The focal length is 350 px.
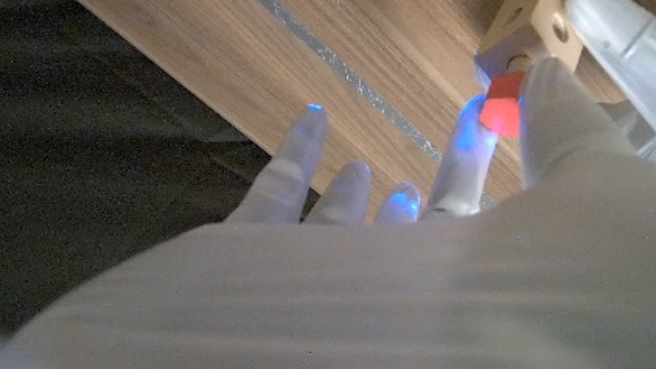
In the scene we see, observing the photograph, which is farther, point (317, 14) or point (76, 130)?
point (76, 130)

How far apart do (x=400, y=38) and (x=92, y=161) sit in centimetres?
43.4

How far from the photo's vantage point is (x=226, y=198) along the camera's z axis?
574mm

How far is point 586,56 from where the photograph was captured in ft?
0.826

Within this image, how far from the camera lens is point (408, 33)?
325mm

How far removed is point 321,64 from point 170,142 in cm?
28.2

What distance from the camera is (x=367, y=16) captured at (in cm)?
33.8

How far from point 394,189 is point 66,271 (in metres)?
0.415

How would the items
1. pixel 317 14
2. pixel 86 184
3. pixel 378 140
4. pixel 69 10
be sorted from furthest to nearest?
1. pixel 69 10
2. pixel 86 184
3. pixel 378 140
4. pixel 317 14

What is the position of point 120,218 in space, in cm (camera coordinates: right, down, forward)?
(-26.5, 4.4, 51.7)

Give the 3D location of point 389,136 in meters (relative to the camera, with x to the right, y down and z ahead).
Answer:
(0.080, -0.055, 0.432)

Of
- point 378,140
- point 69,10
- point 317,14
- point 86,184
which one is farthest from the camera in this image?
point 69,10

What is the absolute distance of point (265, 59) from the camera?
17.97 inches

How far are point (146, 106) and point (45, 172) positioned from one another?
14.2cm

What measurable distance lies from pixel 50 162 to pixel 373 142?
40.7 cm

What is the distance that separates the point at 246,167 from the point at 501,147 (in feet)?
1.315

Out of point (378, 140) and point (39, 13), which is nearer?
point (378, 140)

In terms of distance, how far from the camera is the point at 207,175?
22.65 inches

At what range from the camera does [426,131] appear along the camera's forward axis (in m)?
0.394

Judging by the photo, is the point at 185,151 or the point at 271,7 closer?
the point at 271,7

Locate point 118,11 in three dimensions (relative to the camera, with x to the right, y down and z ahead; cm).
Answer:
(-27.3, -21.3, 54.5)

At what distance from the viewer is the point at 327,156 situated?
0.528 meters

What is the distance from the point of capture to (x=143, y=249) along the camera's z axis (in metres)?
0.514
